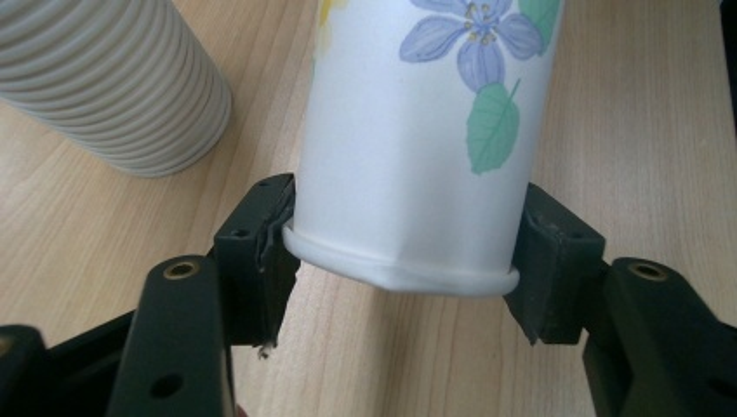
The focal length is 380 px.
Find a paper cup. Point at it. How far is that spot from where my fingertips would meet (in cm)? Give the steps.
Where the fingertips would meet: pixel (400, 233), depth ≈ 11.4 cm
Paper cup: pixel (433, 66), depth ≈ 6.6 cm
Forward = object depth − fingertip depth = 6.6 − 11.4 = -4.8 cm
Right of the fingertips ≈ 0.2 cm
Down from the fingertips ≈ -3.2 cm
Total distance = √(forward² + right² + down²) = √((-4.8)² + 0.2² + (-3.2)²) = 5.8 cm
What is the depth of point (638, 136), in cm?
16.6
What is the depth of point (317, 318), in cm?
15.4
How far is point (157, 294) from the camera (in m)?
0.066
